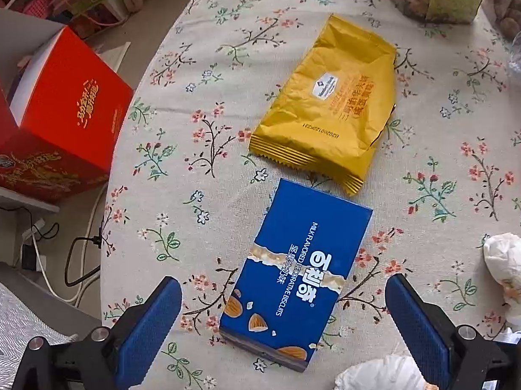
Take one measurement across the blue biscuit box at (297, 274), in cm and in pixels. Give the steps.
True span ≈ 5.3 cm
Opposite edges: (248, 253), (340, 293)
Span in pixels = √((340 − 248)² + (293 − 253)²) = 100 px
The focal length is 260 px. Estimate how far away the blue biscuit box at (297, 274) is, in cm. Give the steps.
Distance from the camera = focal length × true span / span in pixels = 260 × 5.3 / 100 = 13.8 cm
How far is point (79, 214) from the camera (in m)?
0.49
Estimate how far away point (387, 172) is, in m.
0.15
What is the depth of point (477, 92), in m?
0.15
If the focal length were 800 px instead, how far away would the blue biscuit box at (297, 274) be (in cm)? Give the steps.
Distance from the camera = focal length × true span / span in pixels = 800 × 5.3 / 100 = 42.4 cm
